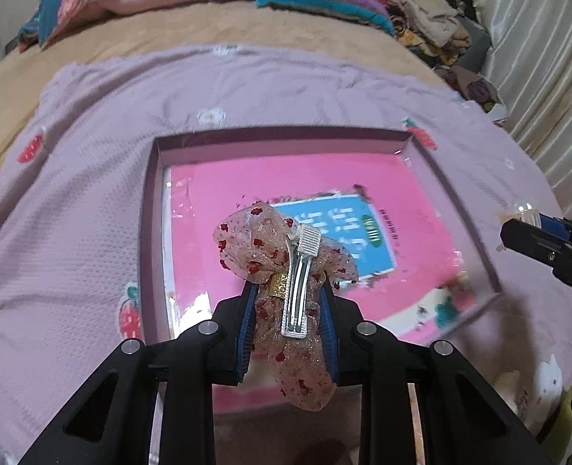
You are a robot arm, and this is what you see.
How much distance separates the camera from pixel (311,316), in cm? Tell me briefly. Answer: 11.2 centimetres or so.
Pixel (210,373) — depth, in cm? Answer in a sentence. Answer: It's about 6.4 centimetres away.
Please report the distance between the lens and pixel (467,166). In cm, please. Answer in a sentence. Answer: The depth is 33.2 centimetres.
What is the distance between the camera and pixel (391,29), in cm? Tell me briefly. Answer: 81.0 centimetres or so.
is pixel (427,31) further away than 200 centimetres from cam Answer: No.
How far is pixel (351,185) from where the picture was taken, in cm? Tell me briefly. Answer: About 26.3 centimetres.
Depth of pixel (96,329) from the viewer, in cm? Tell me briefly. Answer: Around 14.3 centimetres.
